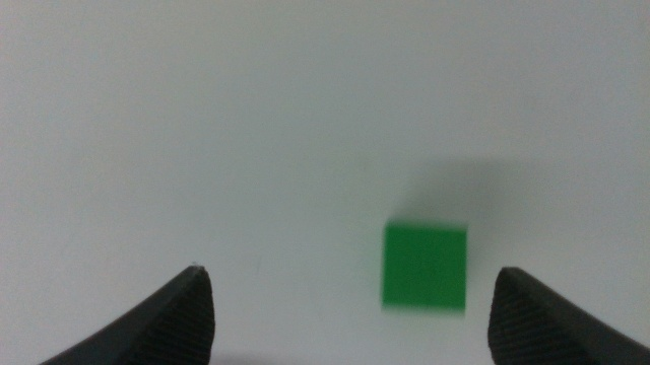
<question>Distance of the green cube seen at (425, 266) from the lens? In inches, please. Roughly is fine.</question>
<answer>11 inches.</answer>
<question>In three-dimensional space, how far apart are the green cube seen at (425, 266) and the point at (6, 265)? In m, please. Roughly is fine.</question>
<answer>Approximately 0.31 metres.</answer>
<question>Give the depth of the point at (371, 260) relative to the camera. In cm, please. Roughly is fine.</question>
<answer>Its depth is about 33 centimetres.</answer>
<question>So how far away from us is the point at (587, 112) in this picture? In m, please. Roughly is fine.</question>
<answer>Estimated at 0.34 metres.</answer>
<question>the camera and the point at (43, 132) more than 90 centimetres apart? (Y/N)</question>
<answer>N</answer>
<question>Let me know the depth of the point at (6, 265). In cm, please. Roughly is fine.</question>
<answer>Its depth is about 35 centimetres.</answer>
